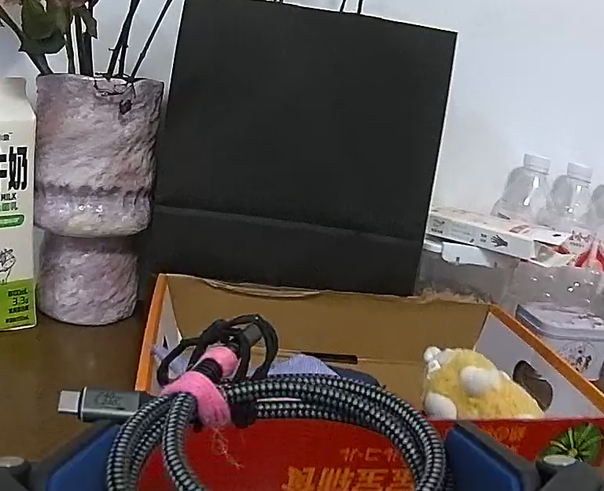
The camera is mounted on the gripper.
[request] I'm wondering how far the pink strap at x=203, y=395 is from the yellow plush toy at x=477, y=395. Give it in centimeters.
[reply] 25.9
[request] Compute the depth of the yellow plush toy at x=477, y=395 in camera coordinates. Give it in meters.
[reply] 0.370
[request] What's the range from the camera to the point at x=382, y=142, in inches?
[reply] 21.2
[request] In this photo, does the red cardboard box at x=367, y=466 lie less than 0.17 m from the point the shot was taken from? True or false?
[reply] False
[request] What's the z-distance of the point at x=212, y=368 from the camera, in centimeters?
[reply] 17.3
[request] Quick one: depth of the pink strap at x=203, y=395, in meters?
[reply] 0.163
